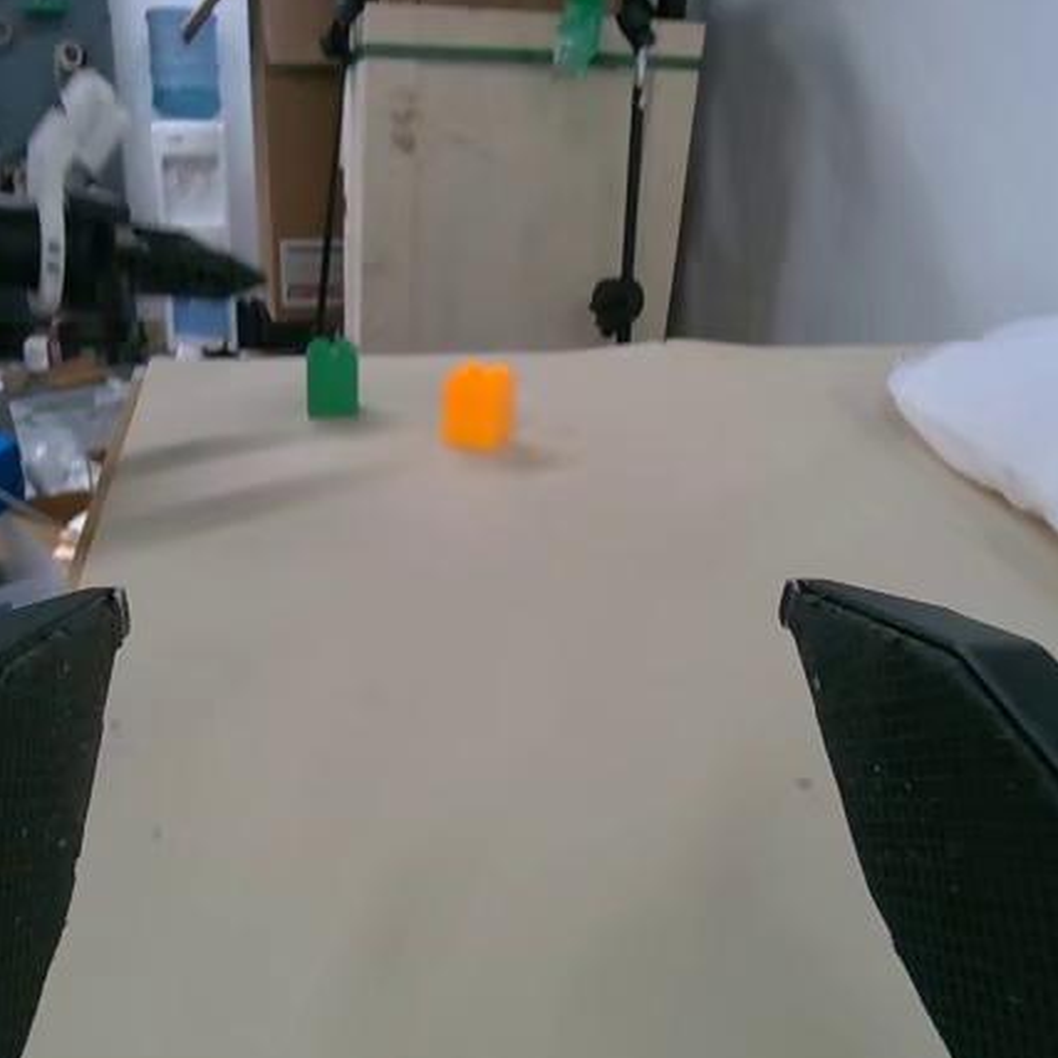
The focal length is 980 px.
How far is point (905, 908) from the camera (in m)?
0.081
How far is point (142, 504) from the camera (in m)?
0.474
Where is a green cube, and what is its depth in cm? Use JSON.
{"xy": [333, 355], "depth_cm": 56.5}
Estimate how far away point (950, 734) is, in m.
0.075
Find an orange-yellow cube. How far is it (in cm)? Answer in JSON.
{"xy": [481, 392], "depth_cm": 53.6}
